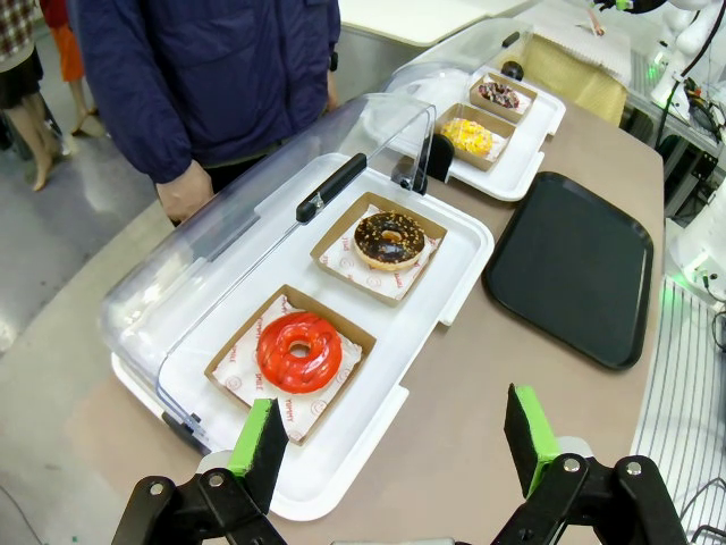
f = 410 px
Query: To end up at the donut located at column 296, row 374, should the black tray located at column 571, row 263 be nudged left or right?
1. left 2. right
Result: 1
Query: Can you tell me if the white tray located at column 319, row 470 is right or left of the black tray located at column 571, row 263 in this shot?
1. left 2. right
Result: 1
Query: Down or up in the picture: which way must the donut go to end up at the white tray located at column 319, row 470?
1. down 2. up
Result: 1
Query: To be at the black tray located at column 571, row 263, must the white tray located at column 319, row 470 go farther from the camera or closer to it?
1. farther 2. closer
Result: 1
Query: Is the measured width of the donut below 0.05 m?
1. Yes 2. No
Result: 2
